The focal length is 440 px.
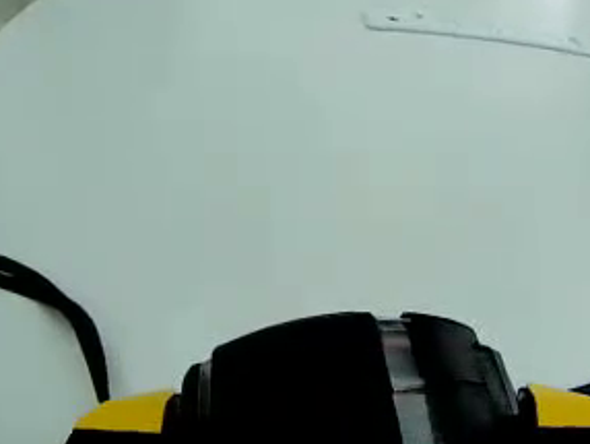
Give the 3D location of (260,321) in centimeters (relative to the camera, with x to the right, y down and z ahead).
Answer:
(-1.5, 4.1, 18.0)

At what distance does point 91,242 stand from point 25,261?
0.040 meters

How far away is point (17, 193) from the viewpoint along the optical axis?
0.231 m

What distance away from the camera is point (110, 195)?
0.229 metres

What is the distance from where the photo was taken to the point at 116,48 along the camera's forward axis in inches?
13.96

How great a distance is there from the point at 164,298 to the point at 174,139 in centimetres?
11.5

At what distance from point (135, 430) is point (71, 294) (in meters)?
0.120

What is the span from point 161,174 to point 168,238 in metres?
0.048

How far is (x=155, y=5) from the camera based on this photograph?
0.431m

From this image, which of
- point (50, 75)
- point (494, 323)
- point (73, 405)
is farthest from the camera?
point (50, 75)

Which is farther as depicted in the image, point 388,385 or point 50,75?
point 50,75

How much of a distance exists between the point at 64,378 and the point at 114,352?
0.026 m

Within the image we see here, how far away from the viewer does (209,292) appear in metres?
0.190

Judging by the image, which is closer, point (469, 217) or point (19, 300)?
point (19, 300)

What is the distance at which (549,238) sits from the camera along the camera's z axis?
0.208 metres

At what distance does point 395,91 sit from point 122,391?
0.262 m

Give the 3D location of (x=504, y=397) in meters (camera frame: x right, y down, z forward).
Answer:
(0.044, 0.039, 0.081)

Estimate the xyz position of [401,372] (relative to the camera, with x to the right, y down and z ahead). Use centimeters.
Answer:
(1.9, 2.8, 7.6)

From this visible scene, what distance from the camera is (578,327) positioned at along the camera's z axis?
0.558ft

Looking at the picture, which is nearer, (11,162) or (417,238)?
(417,238)

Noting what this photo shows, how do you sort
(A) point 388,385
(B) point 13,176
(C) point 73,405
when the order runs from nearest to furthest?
(A) point 388,385, (C) point 73,405, (B) point 13,176

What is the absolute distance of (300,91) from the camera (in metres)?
0.299

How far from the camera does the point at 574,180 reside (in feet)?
0.788
